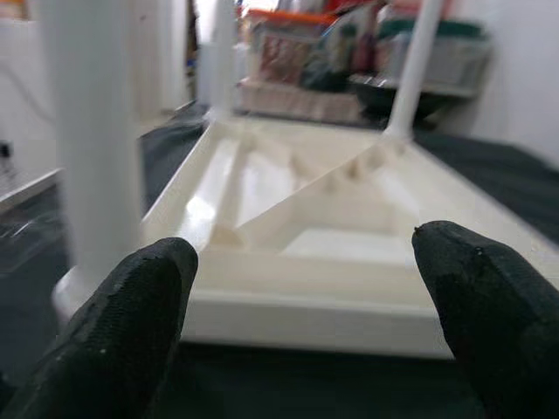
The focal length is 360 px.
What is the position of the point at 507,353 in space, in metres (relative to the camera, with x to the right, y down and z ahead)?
(0.041, 0.026, 0.065)

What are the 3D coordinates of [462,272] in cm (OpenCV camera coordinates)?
(4.0, 1.4, 7.8)

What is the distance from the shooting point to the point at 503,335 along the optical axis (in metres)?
0.07

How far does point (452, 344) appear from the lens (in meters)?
0.08

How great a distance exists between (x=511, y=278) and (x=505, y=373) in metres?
0.02

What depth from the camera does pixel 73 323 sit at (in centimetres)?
6.3

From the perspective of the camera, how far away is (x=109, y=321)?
0.06m

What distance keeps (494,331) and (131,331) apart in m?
0.07

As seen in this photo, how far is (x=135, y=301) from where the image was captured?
0.07m

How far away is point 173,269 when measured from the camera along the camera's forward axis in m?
0.09

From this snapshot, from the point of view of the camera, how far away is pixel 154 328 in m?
0.07

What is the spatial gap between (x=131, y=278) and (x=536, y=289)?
0.254 ft

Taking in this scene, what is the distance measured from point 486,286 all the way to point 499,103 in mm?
975

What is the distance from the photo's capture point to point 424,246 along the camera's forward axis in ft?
0.32

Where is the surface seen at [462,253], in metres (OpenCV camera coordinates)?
(0.040, 0.010, 0.079)

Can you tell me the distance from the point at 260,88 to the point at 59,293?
2.654 ft

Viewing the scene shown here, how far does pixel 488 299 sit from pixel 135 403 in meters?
0.07

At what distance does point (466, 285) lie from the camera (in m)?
0.08
